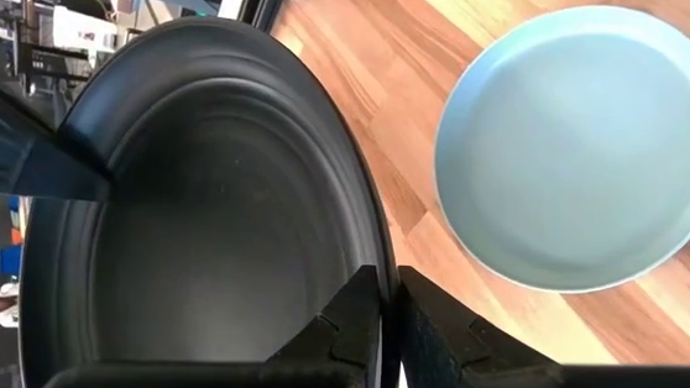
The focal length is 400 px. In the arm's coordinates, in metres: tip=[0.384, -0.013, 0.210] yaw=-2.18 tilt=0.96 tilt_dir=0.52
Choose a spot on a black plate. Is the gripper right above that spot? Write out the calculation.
Black plate: at (184, 272)
Spot straight below the gripper: (648, 248)
Offset right in the picture: about -0.097 m
Offset up in the picture: about -0.004 m
Picture right, in the arm's axes = (cos(yaw), sin(yaw)) = (cos(-2.18), sin(-2.18)) = (-0.572, -0.820)
Picture up, in the arm's axes = (-sin(yaw), cos(yaw)) = (0.820, -0.572)
Move = offset right * picture right + offset up * picture up = -0.097 * (-0.572, -0.820) + (-0.004) * (0.820, -0.572) = (0.052, 0.082) m
Goal = tip + move = (0.384, -0.013) + (0.052, 0.082) = (0.436, 0.069) m
Distance to move = sqrt(0.052^2 + 0.082^2) = 0.097 m
Lined up (within 0.02 m)? 0.097 >= 0.02, so no
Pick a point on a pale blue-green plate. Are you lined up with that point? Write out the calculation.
Pale blue-green plate: at (586, 136)
Spot straight below the gripper: (648, 248)
Offset right in the picture: about -0.036 m
Offset up in the picture: about 0.072 m
Picture right, in the arm's axes = (cos(yaw), sin(yaw)) = (cos(-2.18), sin(-2.18)) = (-0.572, -0.820)
Picture up, in the arm's axes = (-sin(yaw), cos(yaw)) = (0.820, -0.572)
Move = offset right * picture right + offset up * picture up = -0.036 * (-0.572, -0.820) + 0.072 * (0.820, -0.572) = (0.080, -0.012) m
Goal = tip + move = (0.384, -0.013) + (0.080, -0.012) = (0.464, -0.025) m
Distance to move = sqrt(0.080^2 + (-0.012)^2) = 0.081 m
Lined up (within 0.02 m)? 0.081 >= 0.02, so no
